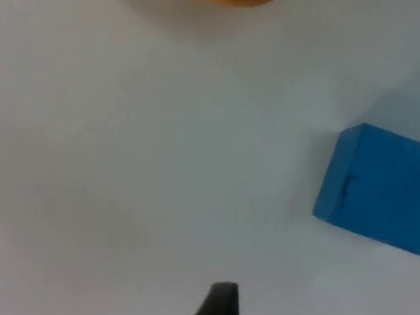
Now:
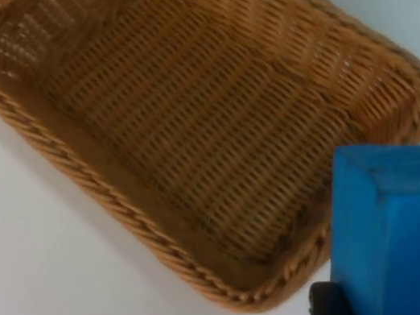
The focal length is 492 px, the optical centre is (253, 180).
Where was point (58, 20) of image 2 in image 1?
out of view
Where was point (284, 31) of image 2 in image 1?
out of view
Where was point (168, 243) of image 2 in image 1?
out of view
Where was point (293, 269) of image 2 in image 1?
out of view
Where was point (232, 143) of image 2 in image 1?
out of view
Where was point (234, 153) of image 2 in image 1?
out of view
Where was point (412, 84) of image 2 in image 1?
out of view
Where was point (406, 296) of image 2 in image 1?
moved
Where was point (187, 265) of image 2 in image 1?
out of view
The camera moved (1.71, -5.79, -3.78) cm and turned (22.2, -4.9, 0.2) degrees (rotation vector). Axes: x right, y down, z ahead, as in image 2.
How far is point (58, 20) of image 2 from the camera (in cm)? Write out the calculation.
In image 1: out of view, so can't triangulate
Estimated depth ≈ 38.6 cm
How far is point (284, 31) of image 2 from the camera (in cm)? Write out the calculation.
In image 1: out of view, so can't triangulate
Estimated depth ≈ 35.8 cm
